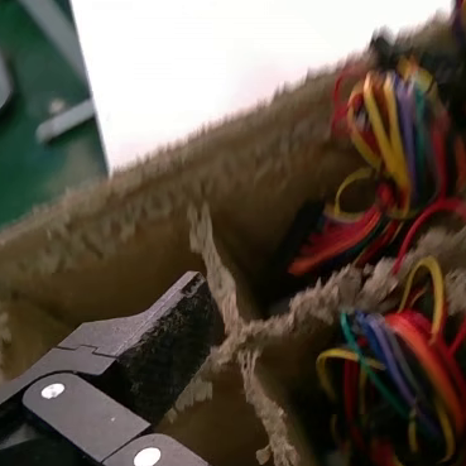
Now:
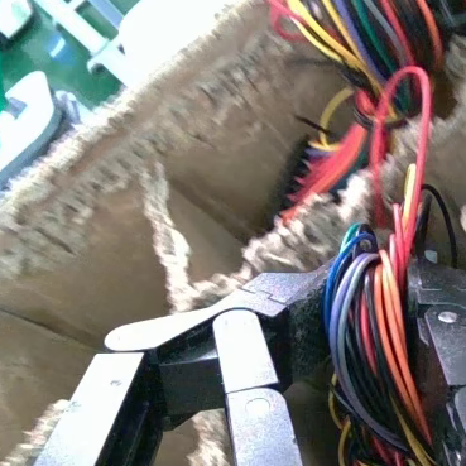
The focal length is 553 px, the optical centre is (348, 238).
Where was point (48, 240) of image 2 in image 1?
[87, 247]
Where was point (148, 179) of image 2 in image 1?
[196, 217]
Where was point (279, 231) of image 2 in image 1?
[318, 291]
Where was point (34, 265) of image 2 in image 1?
[67, 266]
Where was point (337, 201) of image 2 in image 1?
[362, 275]
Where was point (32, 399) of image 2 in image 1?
hidden
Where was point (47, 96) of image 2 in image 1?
out of view
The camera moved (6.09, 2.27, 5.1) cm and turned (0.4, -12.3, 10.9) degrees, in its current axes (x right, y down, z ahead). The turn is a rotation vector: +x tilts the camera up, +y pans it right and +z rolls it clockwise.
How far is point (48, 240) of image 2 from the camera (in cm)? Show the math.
Same point in image 1: (87, 247)
Lens distortion: small
Corrected for the turn = (87, 247) rotated by (-0.4, 12.3, -10.9) degrees = (226, 285)
Disparity in x = 226 - 48 = 178 px
Pixels from centre = 226 - 348 = -122 px
Depth = (focal length · move right - pixels from centre · move ahead) / disparity = (553 · 6.09 - (-122) · 5.1) / 178 = (3367.77 - (-622.2)) / 178 = 3989.97 / 178 = 22.4 cm
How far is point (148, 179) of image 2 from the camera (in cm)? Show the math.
Same point in image 1: (196, 217)
Lens distortion: small
Corrected for the turn = (196, 217) rotated by (-0.4, 12.3, -10.9) degrees = (317, 239)
Disparity in x = 317 - 148 = 169 px
Pixels from centre = 317 - 348 = -31 px
Depth = (focal length · move right - pixels from centre · move ahead) / disparity = (553 · 6.09 - (-31) · 5.1) / 169 = (3367.77 - (-158.1)) / 169 = 3525.87 / 169 = 20.9 cm
